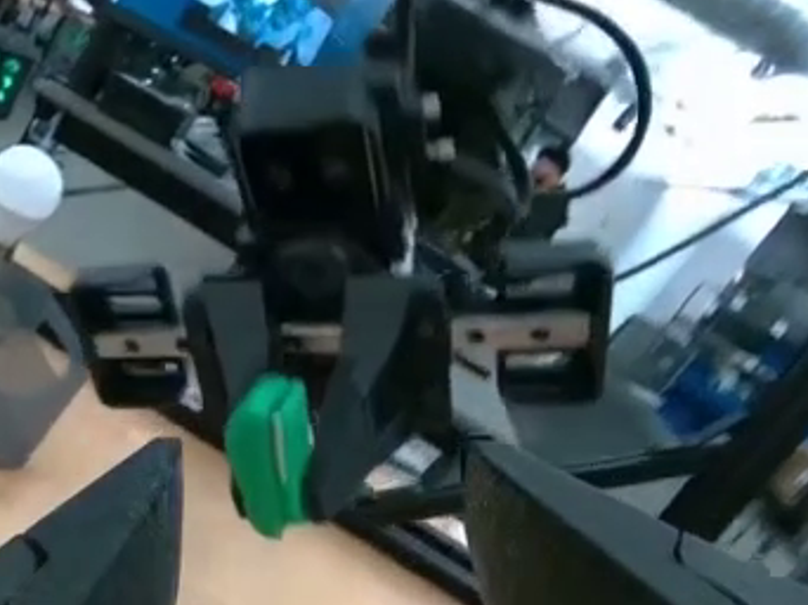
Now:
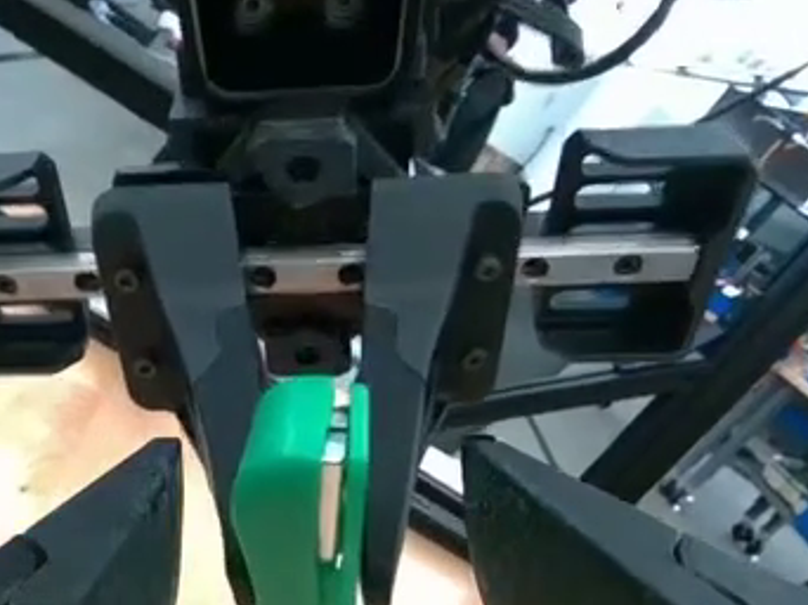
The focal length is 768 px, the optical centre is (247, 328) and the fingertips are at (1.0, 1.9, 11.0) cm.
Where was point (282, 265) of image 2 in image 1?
[304, 335]
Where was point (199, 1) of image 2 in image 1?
[247, 170]
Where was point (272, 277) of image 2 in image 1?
[299, 342]
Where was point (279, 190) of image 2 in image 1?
[297, 285]
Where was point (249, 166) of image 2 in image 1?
[278, 270]
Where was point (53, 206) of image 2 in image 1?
[165, 297]
